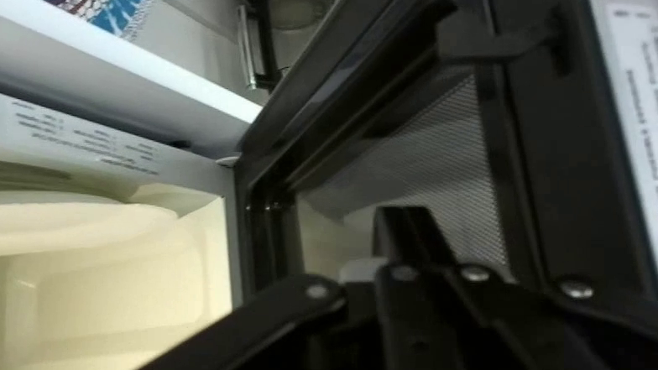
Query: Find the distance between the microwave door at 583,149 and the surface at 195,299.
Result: approximately 40.5 centimeters
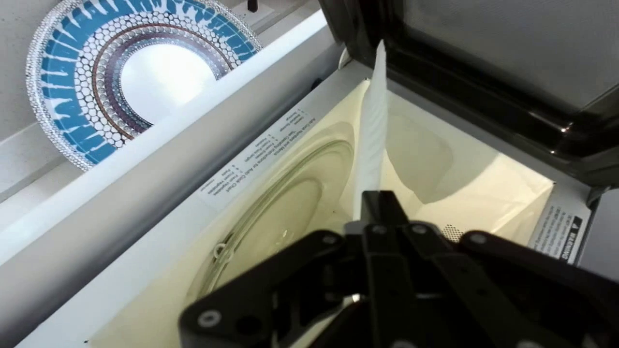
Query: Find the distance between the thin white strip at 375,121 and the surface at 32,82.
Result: approximately 60.5 centimeters
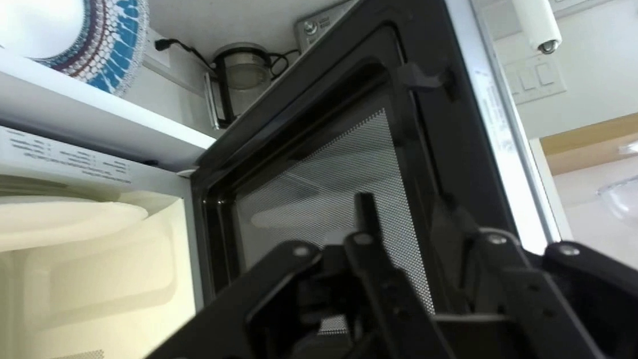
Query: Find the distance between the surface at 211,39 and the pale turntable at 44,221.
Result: approximately 84.2 centimeters
